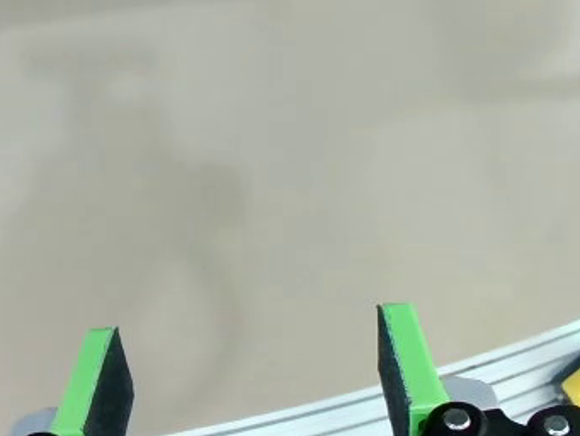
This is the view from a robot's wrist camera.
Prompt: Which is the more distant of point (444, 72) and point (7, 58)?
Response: point (444, 72)

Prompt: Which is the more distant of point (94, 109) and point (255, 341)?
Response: point (255, 341)

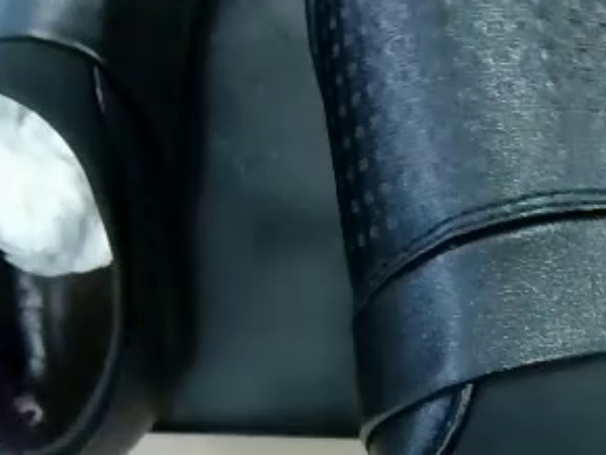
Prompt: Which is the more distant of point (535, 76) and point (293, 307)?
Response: point (293, 307)

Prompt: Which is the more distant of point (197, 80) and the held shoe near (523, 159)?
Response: point (197, 80)

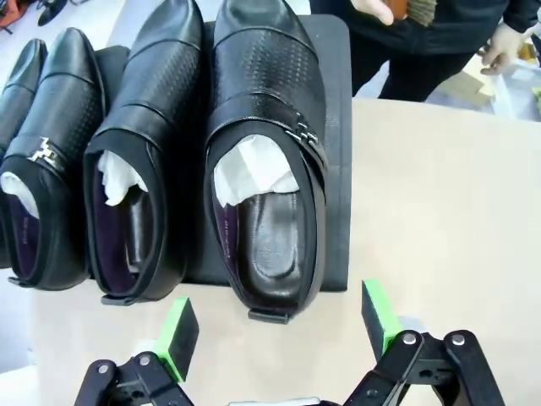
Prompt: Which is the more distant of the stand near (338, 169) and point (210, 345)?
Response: point (210, 345)

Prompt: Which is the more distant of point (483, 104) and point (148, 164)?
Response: point (483, 104)

